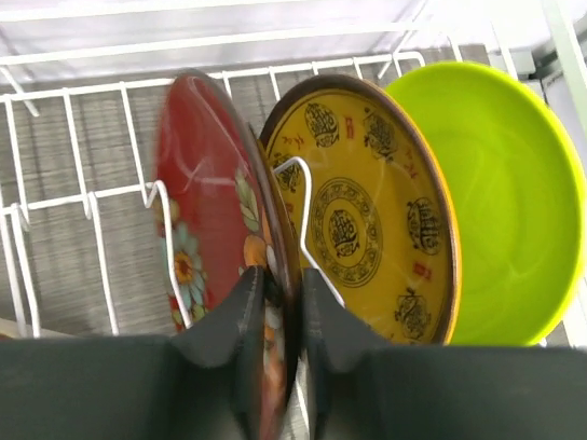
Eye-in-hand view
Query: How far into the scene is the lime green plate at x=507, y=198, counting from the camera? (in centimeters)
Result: 19.4
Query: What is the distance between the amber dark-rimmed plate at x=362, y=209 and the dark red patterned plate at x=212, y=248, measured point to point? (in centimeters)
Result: 7.1
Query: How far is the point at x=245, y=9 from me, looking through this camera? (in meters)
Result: 0.235
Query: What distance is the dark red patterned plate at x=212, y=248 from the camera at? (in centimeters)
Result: 18.6
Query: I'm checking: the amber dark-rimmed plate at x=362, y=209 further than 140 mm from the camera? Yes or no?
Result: yes
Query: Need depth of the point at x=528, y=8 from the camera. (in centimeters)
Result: 30.6
